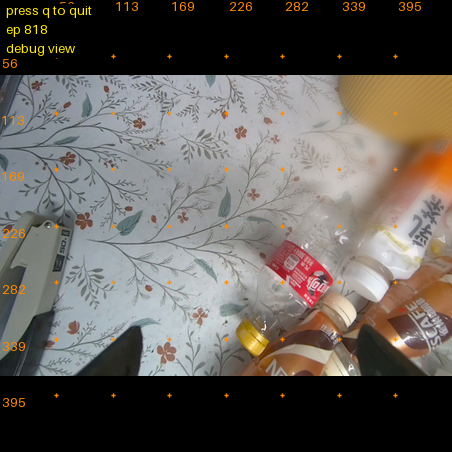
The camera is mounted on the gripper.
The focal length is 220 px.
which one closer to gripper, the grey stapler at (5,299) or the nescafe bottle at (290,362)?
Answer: The nescafe bottle — that one's closer.
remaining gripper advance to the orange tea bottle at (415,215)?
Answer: Roughly 12.9 centimeters.
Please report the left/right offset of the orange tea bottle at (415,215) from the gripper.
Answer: Roughly 16.8 centimeters to the right for the orange tea bottle at (415,215).
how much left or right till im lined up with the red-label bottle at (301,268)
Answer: Just about 4.8 centimeters to the right.
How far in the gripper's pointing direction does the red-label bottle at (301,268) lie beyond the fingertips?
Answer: 8.9 centimeters ahead.
